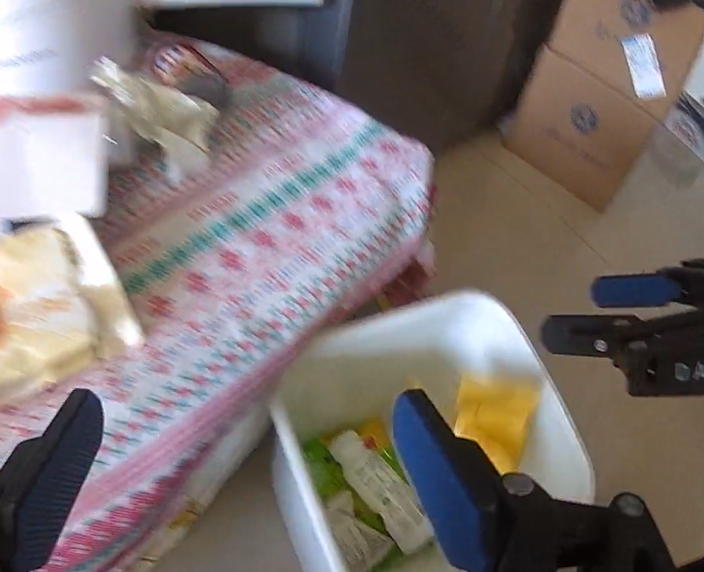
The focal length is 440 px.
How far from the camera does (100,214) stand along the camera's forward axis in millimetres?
288

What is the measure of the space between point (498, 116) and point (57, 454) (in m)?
1.178

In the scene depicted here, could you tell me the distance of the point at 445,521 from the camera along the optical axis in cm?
8.3

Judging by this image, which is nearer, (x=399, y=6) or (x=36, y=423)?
(x=36, y=423)

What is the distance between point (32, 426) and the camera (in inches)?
7.49

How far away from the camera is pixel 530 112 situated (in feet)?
3.171

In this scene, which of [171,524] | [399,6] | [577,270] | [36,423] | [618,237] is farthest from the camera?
[618,237]

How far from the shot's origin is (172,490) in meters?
0.216

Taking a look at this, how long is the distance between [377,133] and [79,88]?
0.962 feet

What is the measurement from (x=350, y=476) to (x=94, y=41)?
52.1cm

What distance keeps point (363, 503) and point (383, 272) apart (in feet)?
0.931

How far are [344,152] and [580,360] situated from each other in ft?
1.950

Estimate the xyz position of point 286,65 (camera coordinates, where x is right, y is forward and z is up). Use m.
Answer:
(-0.078, 0.555, 0.306)

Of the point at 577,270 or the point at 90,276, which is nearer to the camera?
the point at 90,276

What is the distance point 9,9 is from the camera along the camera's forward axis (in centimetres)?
23.2

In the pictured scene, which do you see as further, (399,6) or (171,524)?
(399,6)

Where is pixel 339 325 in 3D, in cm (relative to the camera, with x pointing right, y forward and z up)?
(-0.9, 32.5, -2.9)

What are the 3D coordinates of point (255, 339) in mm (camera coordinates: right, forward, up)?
(-57, 254, -31)

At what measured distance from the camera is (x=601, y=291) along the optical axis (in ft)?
0.809

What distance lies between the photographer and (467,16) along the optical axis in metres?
0.620

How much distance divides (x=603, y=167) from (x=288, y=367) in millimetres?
982

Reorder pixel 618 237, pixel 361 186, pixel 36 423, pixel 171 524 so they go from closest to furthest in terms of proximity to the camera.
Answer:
pixel 36 423 < pixel 171 524 < pixel 361 186 < pixel 618 237

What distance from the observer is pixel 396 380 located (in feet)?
1.522
